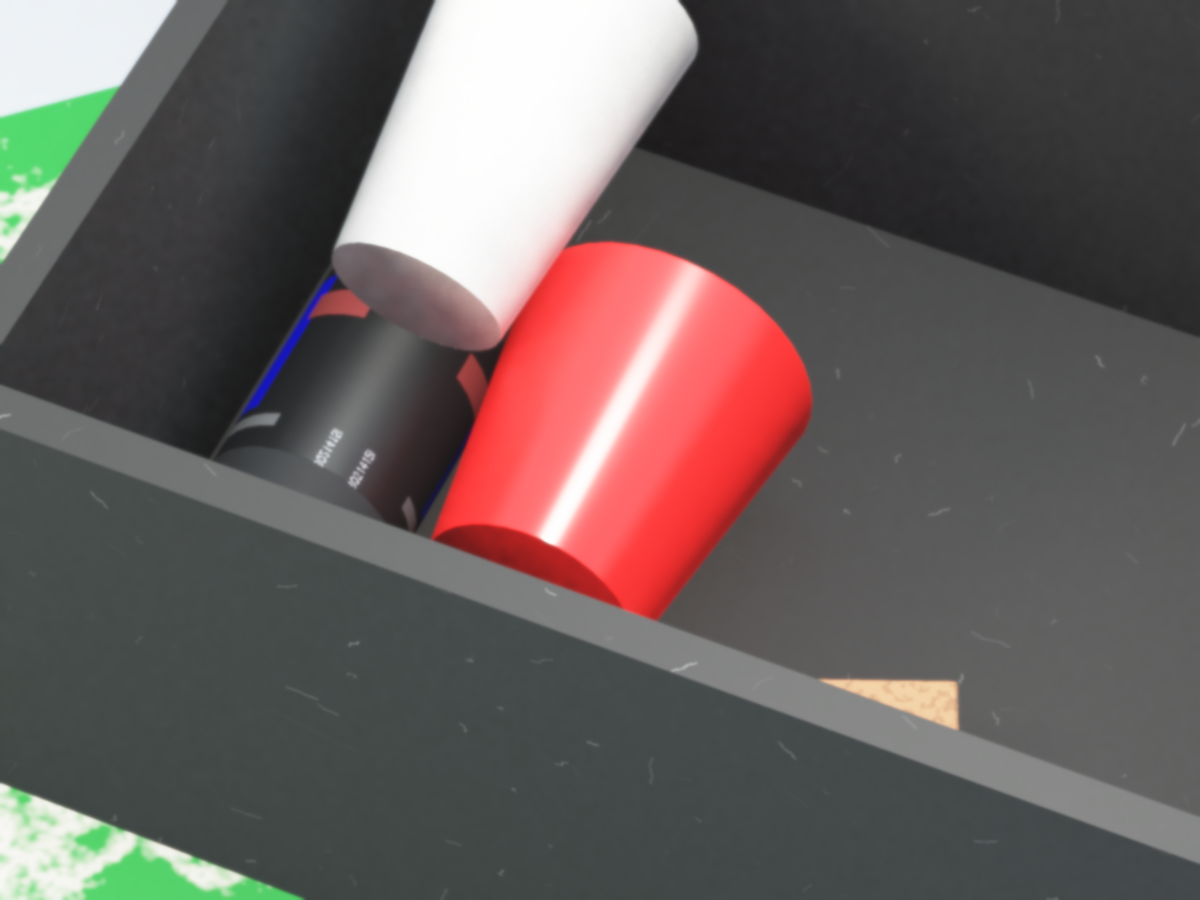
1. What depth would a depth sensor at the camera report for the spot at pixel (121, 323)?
151 cm
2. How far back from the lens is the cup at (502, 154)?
153 cm
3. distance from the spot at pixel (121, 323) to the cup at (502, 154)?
12 cm
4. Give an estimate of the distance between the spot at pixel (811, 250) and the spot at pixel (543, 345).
15 cm
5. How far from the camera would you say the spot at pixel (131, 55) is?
295 cm
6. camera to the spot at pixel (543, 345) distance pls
154 cm
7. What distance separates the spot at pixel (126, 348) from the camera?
152 cm
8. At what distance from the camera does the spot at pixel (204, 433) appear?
161 cm
